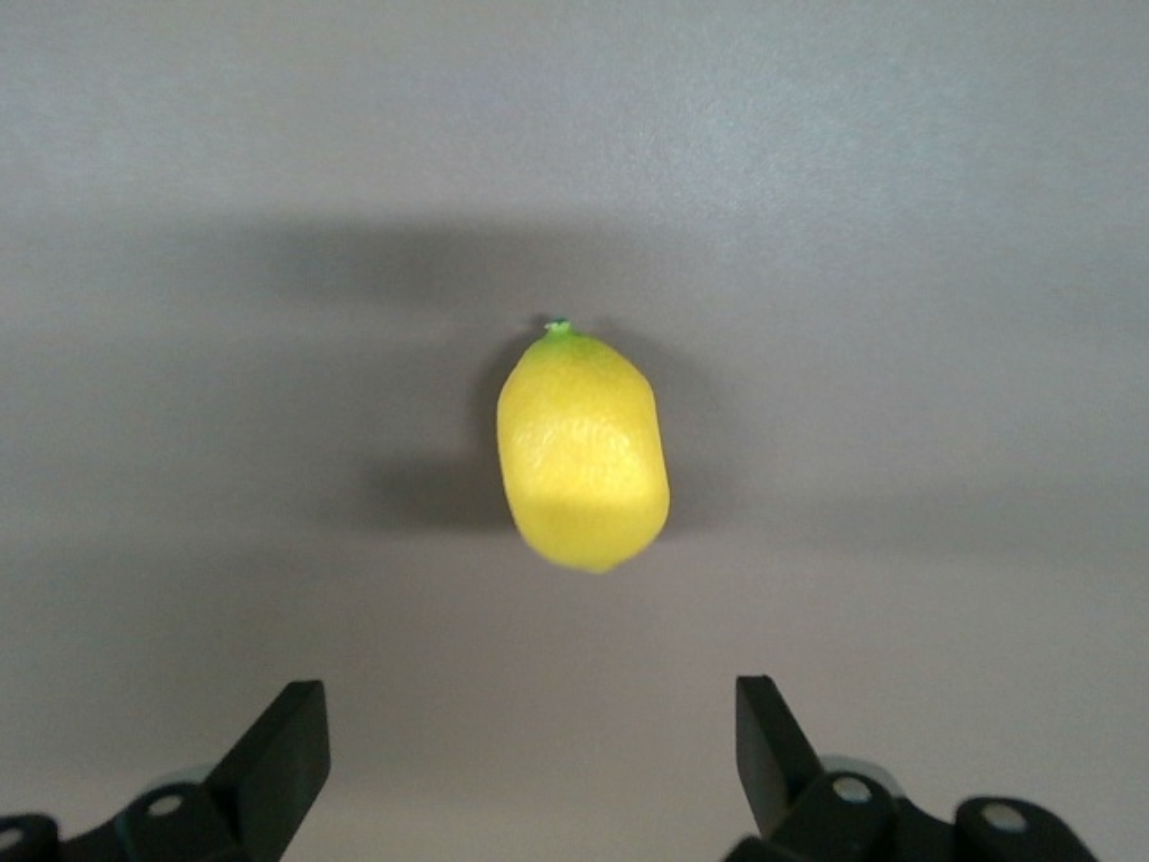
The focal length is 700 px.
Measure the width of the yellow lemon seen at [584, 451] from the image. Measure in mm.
Roughly 55 mm.
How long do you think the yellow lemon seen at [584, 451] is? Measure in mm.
Roughly 93 mm.
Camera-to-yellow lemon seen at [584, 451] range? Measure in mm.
Roughly 227 mm.
